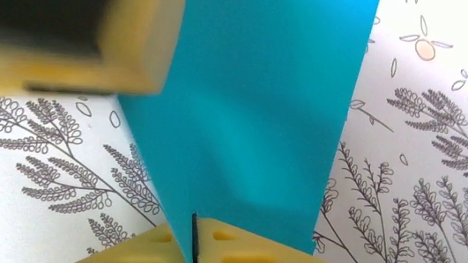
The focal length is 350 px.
What lateral offset do the fingertips have to make up to be aligned with the teal sheet at (237, 137) (cm)?
1.5 right
Project the fingertip-to-teal sheet at (237, 137) vector onto the approach axis: how long is it (cm)?
2.9
In the wrist cam, what up/down offset separates the end effector's pointing axis from the teal sheet at (237, 137) (cm)?
1.4 up
